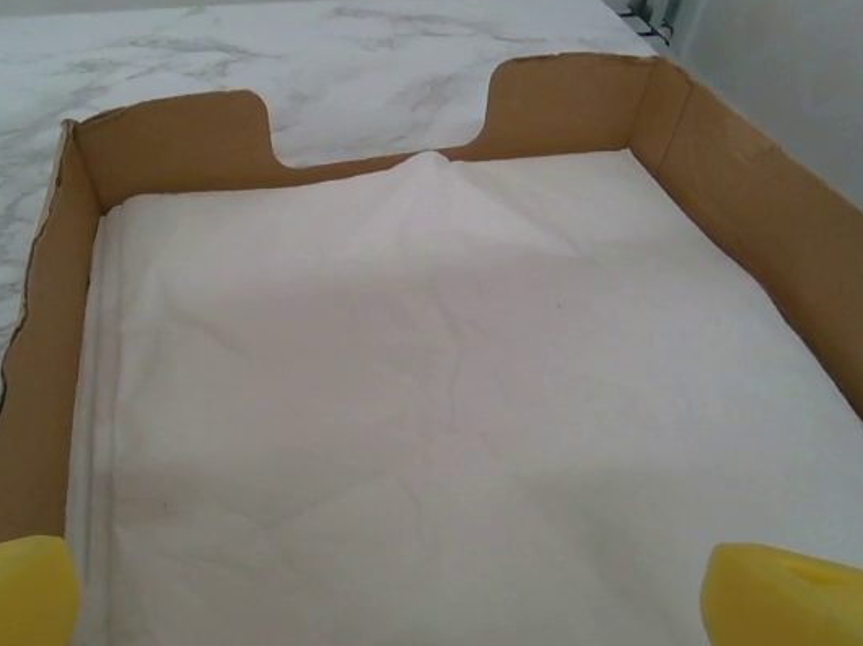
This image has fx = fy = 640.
The cardboard tray at (36, 353) sits 99 millimetres from the gripper's fingertips.
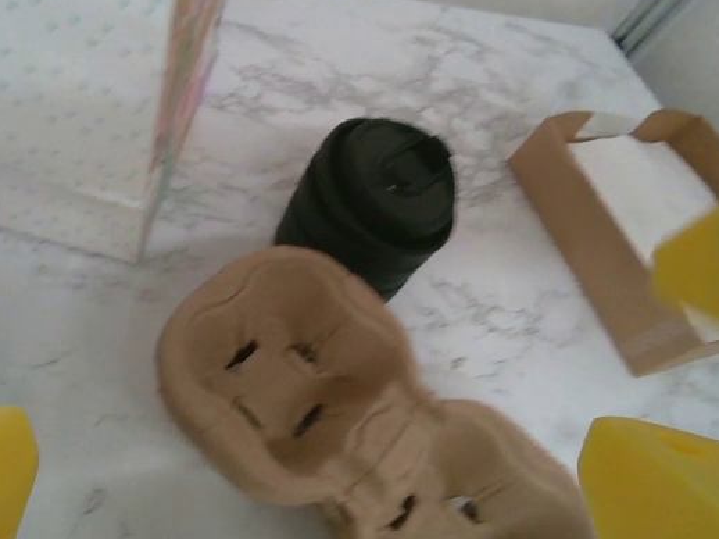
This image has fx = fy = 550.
The carrier sits 186 millimetres from the gripper's fingertips.
